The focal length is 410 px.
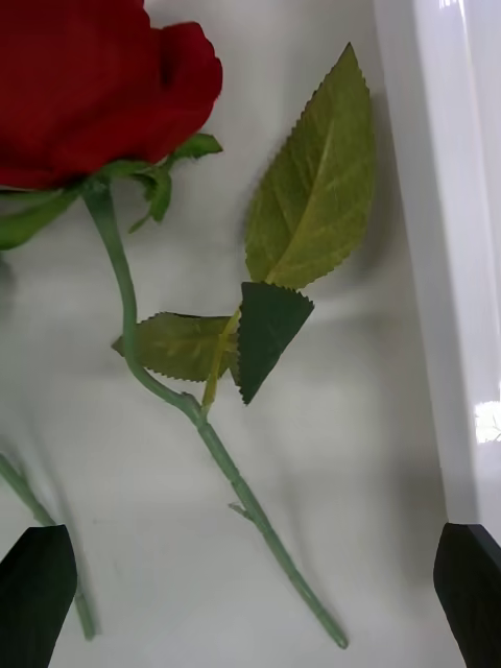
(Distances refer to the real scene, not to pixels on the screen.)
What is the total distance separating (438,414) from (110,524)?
16.4 centimetres

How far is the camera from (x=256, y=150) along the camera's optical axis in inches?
5.77

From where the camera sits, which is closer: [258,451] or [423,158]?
[423,158]

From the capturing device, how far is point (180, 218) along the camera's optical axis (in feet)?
0.511

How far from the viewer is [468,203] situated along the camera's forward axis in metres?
0.142

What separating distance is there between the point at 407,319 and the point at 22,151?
13.8cm

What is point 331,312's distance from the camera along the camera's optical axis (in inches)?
6.38

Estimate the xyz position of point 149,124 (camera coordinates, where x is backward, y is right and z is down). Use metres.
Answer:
(-0.103, -0.024, -0.053)

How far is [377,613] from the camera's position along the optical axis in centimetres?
20.7

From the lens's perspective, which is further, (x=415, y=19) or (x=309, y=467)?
(x=309, y=467)

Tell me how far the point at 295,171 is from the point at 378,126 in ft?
0.105

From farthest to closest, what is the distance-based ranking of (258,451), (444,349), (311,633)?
(311,633) → (258,451) → (444,349)

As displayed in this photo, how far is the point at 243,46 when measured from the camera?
5.40 inches

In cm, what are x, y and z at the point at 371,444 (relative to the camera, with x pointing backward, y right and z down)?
(-17.8, 5.5, 4.7)

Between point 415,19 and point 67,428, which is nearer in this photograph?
point 415,19

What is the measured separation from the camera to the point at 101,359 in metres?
0.176

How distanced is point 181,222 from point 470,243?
0.347 feet

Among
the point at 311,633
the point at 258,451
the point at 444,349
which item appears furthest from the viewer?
the point at 311,633

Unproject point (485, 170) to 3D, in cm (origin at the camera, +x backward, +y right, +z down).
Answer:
(-13.8, 8.2, -5.6)

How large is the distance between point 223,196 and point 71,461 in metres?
0.141

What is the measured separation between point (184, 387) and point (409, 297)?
0.324 feet

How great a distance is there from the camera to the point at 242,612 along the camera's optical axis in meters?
0.214

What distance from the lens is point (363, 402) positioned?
0.172 m
